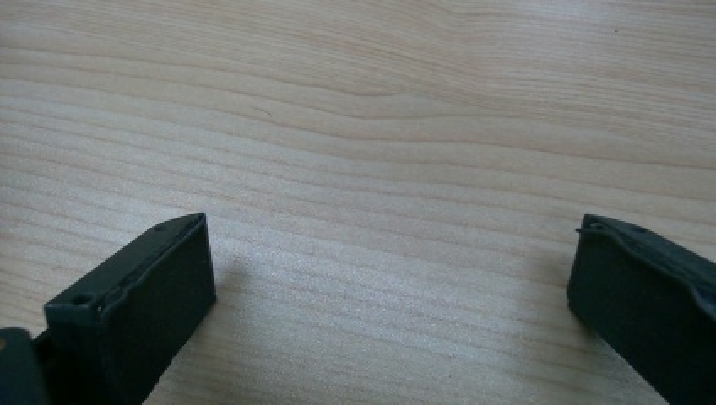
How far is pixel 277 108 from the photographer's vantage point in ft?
0.404

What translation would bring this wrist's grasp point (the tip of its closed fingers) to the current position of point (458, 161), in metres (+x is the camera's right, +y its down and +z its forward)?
(0.022, -0.019, 0.001)

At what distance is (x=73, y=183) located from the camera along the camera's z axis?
0.112 meters

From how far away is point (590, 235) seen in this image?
76 mm

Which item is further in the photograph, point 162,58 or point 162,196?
point 162,58

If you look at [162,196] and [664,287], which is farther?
[162,196]

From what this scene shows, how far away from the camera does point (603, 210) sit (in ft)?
0.347

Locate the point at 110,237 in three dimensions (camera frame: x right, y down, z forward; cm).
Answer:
(-7.0, 1.0, 10.4)

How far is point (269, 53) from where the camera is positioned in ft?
0.443

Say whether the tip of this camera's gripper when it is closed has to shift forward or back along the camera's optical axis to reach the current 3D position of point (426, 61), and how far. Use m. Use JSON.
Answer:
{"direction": "forward", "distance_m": 0.020}

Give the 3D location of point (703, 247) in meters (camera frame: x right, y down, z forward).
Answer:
(0.095, 0.012, 0.101)

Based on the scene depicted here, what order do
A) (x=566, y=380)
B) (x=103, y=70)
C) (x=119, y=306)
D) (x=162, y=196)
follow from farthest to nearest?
(x=103, y=70)
(x=162, y=196)
(x=566, y=380)
(x=119, y=306)

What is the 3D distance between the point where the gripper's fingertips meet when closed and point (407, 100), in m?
0.044

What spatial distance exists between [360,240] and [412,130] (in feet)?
0.135

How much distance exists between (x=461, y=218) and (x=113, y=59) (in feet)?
0.446

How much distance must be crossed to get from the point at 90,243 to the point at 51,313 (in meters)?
0.061

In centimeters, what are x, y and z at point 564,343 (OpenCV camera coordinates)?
(5.2, 3.5, 9.1)

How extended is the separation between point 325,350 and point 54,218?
0.289 feet

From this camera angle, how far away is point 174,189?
11.0 centimetres

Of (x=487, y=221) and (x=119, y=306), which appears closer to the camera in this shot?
(x=119, y=306)

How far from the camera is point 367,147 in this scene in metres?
0.116

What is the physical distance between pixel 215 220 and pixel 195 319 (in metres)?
0.035

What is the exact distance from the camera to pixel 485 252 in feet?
0.331

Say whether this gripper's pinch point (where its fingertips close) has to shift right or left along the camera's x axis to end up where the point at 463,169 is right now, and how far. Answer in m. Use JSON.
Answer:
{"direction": "right", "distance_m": 0.024}

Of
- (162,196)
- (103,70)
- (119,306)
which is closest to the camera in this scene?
(119,306)

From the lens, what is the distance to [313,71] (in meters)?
0.130

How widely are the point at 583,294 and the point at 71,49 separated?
0.184 metres
